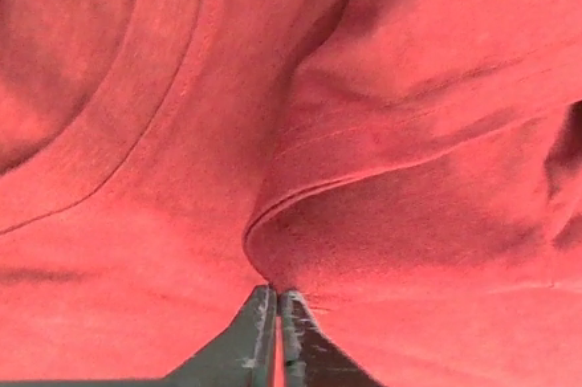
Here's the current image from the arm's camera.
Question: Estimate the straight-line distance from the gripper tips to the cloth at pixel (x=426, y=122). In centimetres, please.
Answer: about 8.3 cm

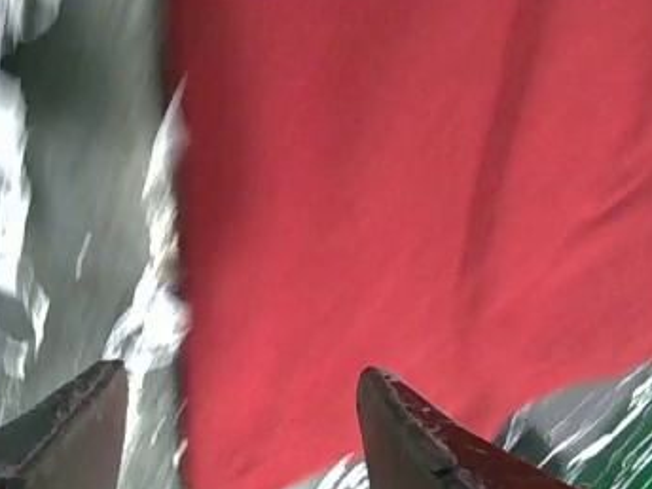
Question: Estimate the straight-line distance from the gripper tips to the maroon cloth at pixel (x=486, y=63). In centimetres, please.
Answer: about 11.4 cm

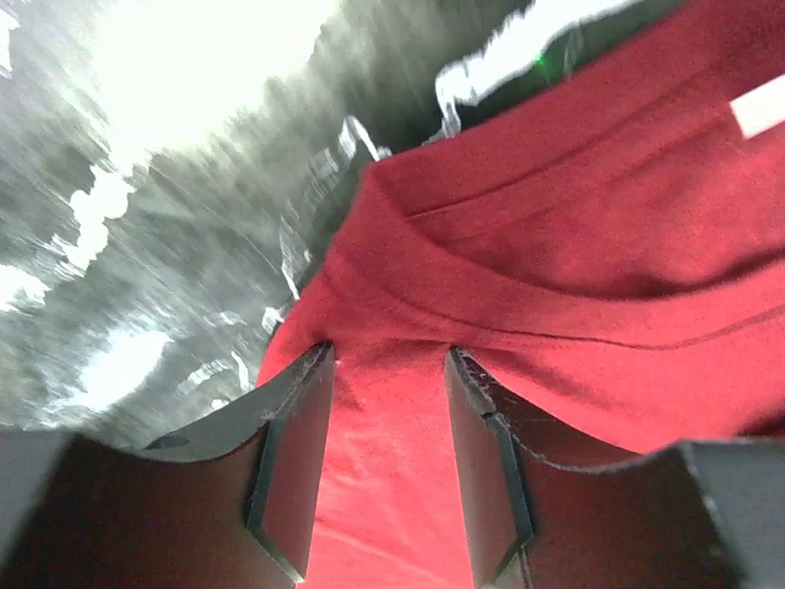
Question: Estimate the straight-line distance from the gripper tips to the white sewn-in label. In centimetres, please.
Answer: about 11.2 cm

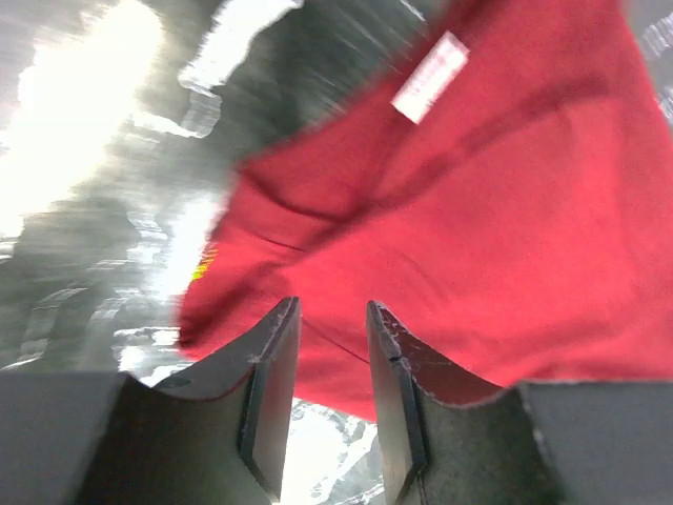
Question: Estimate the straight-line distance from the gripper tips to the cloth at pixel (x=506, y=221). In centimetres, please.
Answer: about 11.9 cm

